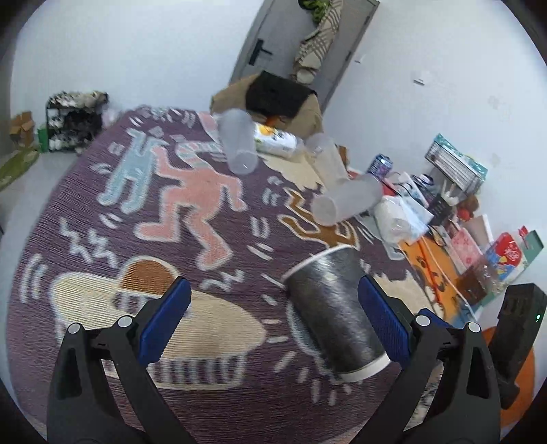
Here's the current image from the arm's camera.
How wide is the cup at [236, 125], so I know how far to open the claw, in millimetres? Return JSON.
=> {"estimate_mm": 66}
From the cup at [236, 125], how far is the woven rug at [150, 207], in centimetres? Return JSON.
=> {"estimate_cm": 25.2}
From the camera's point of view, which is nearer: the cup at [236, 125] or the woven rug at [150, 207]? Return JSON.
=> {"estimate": "woven rug"}
